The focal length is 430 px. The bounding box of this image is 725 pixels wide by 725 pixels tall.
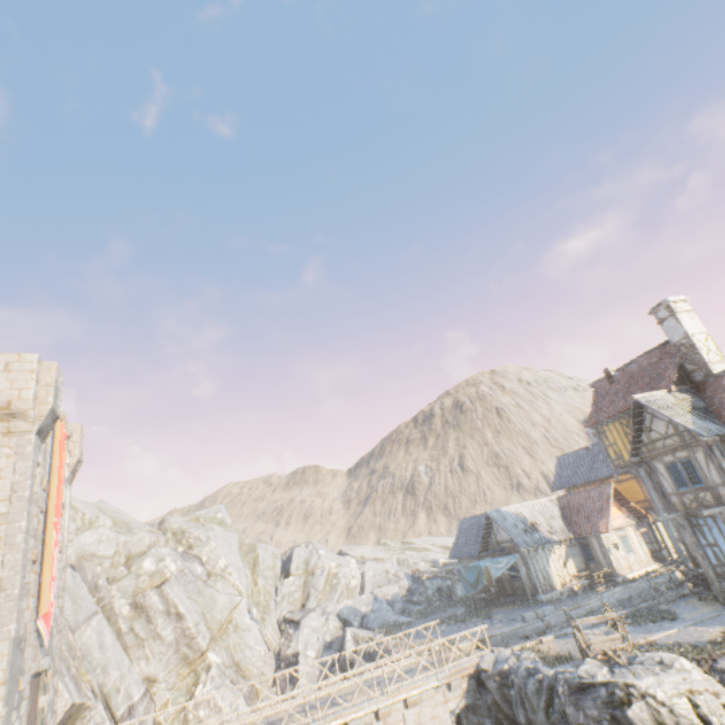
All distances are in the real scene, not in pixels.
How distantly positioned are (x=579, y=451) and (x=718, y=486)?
21645 mm

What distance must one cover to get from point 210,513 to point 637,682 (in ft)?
120

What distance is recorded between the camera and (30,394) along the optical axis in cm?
1524

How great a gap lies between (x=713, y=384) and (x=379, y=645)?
24964 mm

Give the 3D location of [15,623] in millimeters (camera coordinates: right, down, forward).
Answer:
(-10734, 8017, 12895)

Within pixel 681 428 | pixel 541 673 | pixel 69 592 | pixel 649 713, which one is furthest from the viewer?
pixel 69 592

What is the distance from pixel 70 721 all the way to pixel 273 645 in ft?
51.0

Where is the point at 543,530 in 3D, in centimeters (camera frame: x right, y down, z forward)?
(1363, 1280, 3438)

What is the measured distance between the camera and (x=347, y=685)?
2116 centimetres

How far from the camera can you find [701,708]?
1369cm

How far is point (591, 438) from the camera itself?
41.6m

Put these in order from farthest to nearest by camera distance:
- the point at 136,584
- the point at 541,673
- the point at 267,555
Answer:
the point at 267,555
the point at 136,584
the point at 541,673

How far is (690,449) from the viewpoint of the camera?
2221 centimetres

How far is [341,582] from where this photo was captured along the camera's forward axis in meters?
39.4

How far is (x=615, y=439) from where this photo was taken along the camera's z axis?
94.0 ft

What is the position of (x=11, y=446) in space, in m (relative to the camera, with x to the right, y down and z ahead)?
(-12.62, 2.98, 14.74)

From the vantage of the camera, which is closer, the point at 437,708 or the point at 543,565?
the point at 437,708

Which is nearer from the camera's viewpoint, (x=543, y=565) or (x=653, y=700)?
(x=653, y=700)

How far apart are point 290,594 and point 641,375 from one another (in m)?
32.4

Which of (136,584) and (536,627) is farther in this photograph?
(136,584)

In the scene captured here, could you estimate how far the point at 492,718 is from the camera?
65.6 ft

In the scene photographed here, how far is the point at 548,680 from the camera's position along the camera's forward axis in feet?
56.2

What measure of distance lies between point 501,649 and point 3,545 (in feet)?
68.5
